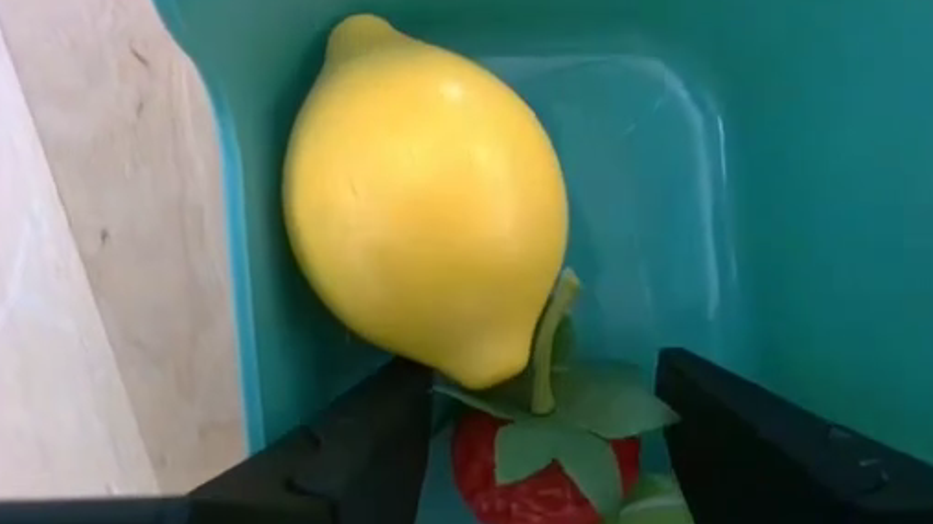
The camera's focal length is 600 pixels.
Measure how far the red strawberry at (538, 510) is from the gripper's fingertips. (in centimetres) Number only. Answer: 2.3
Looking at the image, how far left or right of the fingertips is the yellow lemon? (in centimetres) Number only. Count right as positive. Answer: -1.9
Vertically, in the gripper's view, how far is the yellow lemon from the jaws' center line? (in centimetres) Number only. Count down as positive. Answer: -4.0
